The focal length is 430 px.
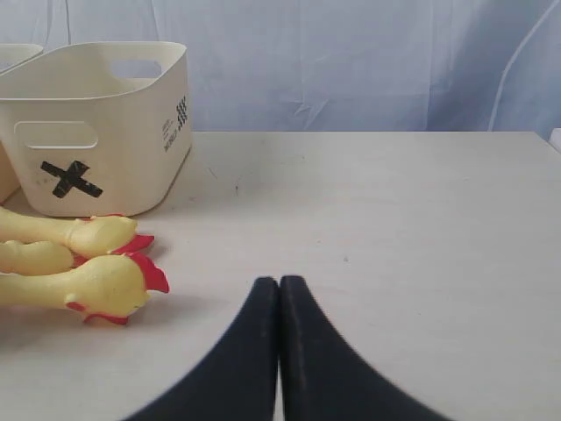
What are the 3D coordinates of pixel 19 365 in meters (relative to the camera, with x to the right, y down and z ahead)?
(-0.193, 0.129, 0.325)

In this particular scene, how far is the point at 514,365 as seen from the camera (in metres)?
0.324

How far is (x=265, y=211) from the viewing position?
1.652 feet

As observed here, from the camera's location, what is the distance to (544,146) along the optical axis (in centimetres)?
64.9

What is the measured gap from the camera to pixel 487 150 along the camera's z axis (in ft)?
2.100

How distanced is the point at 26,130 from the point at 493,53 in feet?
2.303

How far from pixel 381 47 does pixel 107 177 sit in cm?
50.3

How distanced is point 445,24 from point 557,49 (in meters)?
0.200

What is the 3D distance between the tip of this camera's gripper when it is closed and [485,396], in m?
0.257

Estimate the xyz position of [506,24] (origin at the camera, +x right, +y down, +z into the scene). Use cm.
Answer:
(36.7, -27.2, 70.5)

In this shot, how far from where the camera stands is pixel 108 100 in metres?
0.407

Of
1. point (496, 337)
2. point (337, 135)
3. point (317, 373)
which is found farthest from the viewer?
point (337, 135)

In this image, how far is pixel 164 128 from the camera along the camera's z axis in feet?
1.633

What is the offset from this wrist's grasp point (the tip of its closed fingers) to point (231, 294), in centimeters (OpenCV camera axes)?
(-4.2, 6.0, 26.8)

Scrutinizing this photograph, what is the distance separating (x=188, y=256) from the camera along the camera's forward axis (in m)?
0.433

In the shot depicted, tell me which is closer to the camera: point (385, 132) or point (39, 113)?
point (39, 113)

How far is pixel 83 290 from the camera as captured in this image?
33.5 cm

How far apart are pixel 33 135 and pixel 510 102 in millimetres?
754

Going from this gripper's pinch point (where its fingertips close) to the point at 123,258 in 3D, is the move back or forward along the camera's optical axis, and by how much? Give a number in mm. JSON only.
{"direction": "forward", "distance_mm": 228}

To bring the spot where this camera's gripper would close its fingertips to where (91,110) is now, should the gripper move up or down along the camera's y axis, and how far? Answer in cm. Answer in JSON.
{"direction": "up", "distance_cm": 10.8}

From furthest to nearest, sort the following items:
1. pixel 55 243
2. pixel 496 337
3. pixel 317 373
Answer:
pixel 55 243 > pixel 496 337 > pixel 317 373

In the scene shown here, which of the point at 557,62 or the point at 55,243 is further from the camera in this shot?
the point at 557,62

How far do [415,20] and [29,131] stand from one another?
583 millimetres

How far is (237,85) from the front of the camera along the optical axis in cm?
78.3

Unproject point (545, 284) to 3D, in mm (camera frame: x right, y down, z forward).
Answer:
(242, 84, 396)

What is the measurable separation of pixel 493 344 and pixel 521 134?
0.459 m
